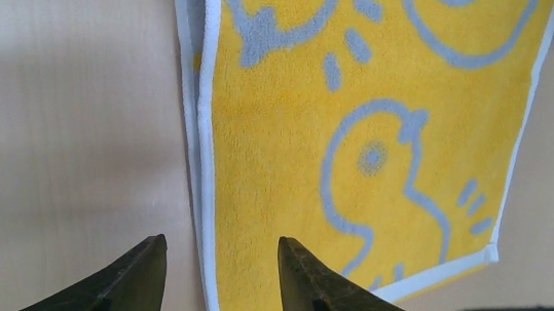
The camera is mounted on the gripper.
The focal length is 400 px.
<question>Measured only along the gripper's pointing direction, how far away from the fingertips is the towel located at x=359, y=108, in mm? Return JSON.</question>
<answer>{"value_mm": 99}</answer>
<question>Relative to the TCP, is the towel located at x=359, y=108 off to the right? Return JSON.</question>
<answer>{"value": true}</answer>
